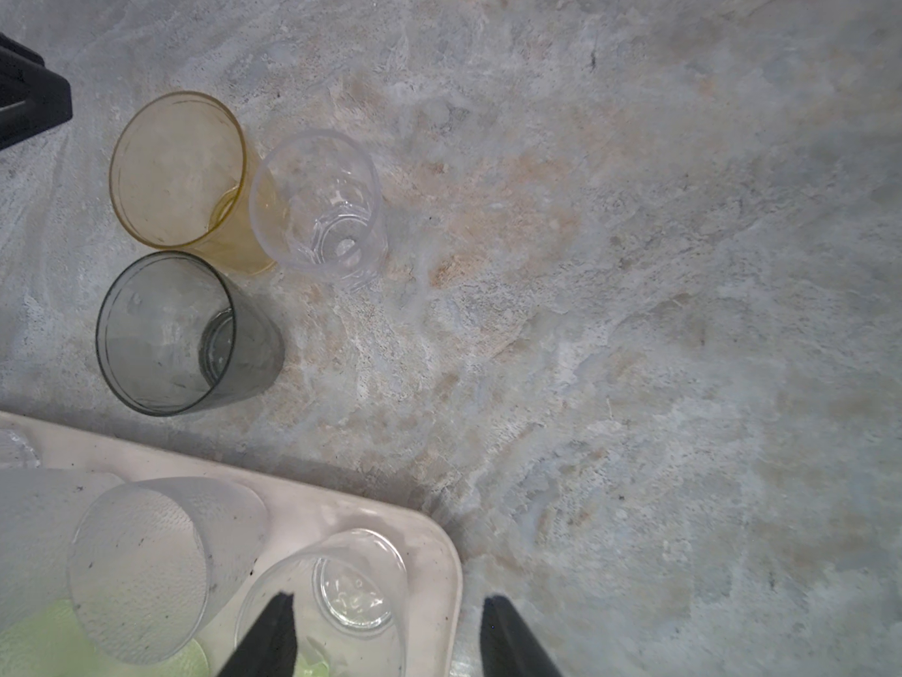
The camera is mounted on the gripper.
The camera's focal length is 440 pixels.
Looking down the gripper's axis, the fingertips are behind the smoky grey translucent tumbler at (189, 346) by 19.5 cm.
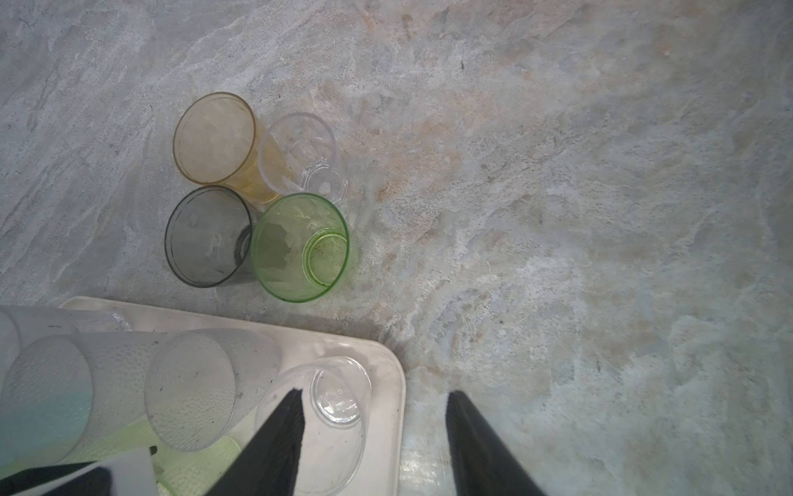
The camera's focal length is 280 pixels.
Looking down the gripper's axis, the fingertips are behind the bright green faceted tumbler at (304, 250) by 18.5 cm.
